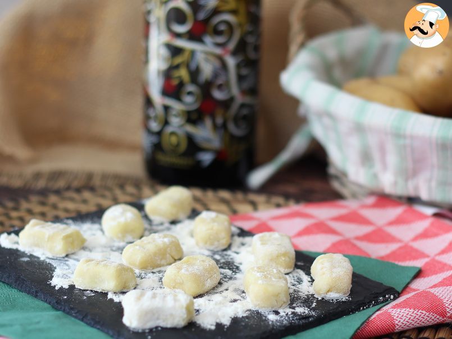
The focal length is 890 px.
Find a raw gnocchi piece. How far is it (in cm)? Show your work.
Position in the image: (157, 308)
Opposite edges: (124, 310), (193, 308)
Span in the image = sqrt((193 - 124)**2 + (310 - 308)**2) = 69 px
True span ~ 3.2 cm
Depth = focal length * true span / span in the image = 890 * 3.2 / 69 = 41.3 cm
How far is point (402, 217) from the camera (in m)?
0.56
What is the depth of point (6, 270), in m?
0.46
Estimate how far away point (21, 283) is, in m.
0.45
